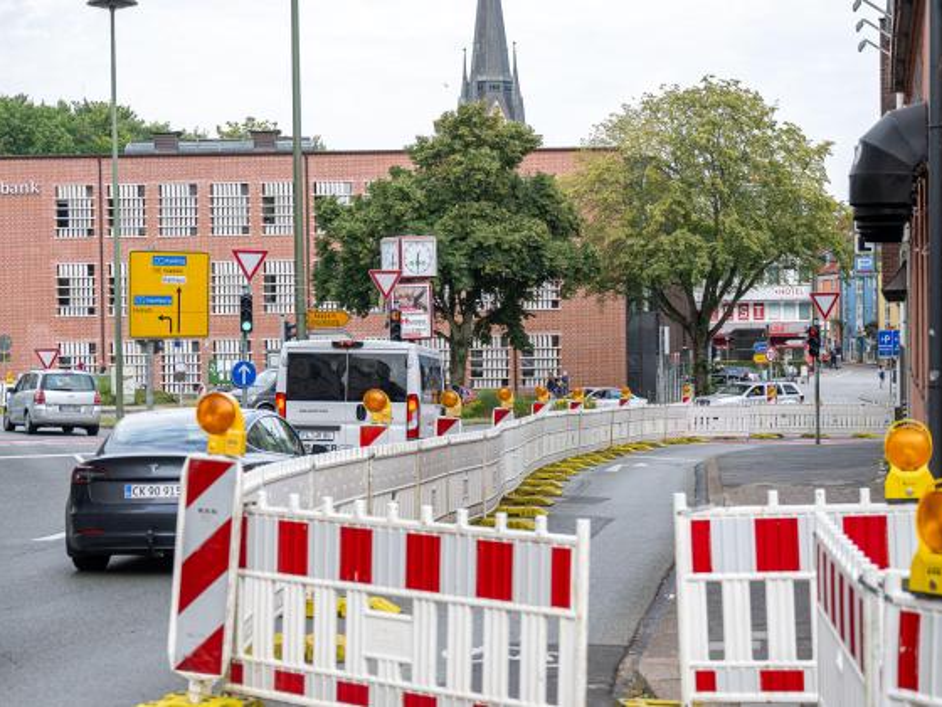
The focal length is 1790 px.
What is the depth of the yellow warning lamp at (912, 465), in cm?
799.6
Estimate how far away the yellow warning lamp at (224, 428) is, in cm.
832.0
